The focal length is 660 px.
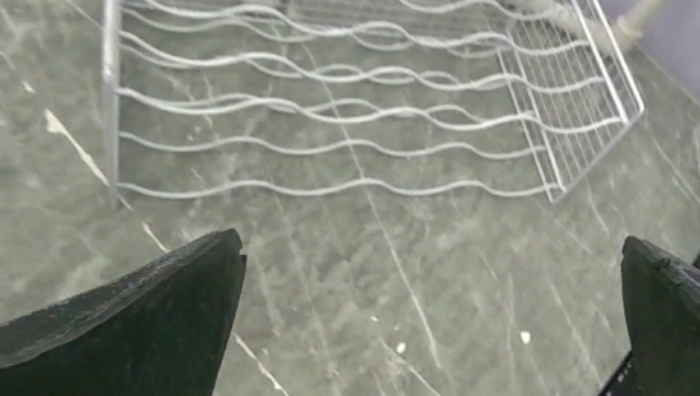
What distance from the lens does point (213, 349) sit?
0.14 metres

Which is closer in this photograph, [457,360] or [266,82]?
[457,360]

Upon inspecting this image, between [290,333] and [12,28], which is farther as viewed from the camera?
[12,28]

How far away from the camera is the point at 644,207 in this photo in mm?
626

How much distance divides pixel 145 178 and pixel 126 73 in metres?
0.10

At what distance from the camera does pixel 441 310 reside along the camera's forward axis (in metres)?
0.51

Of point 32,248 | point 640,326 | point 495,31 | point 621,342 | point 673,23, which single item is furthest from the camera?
point 673,23

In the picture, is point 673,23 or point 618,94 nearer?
point 618,94

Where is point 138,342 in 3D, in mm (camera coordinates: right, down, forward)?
(-32, 22, 109)

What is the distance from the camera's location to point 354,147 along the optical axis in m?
0.57

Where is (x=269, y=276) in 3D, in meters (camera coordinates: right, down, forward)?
(-0.055, 0.056, 0.488)

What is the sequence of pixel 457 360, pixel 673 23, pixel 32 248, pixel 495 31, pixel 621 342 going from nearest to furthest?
pixel 32 248, pixel 457 360, pixel 621 342, pixel 495 31, pixel 673 23

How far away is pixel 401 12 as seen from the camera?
66.9 centimetres

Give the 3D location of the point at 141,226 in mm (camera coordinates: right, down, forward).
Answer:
(-141, 19, 484)

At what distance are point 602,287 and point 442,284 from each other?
0.509 ft

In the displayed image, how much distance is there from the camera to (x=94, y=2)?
0.57 metres

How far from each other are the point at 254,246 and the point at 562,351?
25.7 centimetres

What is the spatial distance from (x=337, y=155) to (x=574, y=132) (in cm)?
26.3

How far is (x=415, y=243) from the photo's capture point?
21.02 inches

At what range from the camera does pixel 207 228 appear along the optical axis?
494mm

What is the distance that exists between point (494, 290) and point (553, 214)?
0.11 metres

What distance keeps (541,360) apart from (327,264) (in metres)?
0.18

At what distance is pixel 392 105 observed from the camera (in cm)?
60.2
